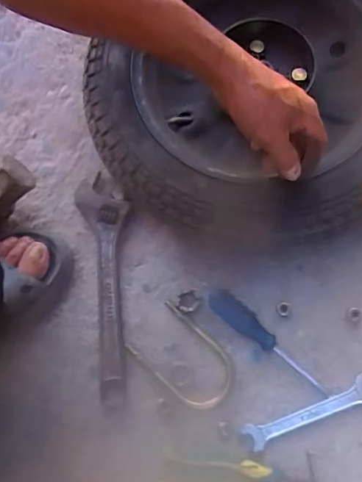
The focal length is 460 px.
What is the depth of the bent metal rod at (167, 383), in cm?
55.2
